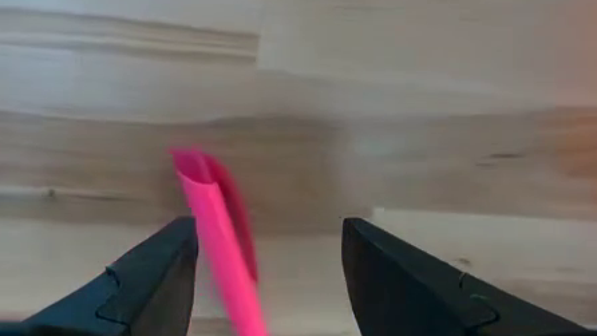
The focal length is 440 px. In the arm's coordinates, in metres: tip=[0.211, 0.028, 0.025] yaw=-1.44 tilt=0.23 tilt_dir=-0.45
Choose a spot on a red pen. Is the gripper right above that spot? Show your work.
Red pen: pixel (222, 240)
Spot straight below the gripper: (251, 201)
Error right in the picture ≈ -0.010 m
Error up in the picture ≈ -0.011 m
Picture right, in the arm's axes = (cos(yaw), sin(yaw)) = (cos(-1.44), sin(-1.44)) = (0.130, -0.991)
Picture up, in the arm's axes = (-sin(yaw), cos(yaw)) = (0.991, 0.130)
Move = error right · picture right + error up · picture up = -0.010 · (0.130, -0.991) + (-0.011) · (0.991, 0.130) = (-0.012, 0.008) m
Goal = tip + move = (0.211, 0.028) + (-0.012, 0.008) = (0.199, 0.036) m
Distance to move = √((-0.012)² + 0.008²) = 0.014 m
Lined up (within 0.02 m)? 0.014 < 0.02, so yes
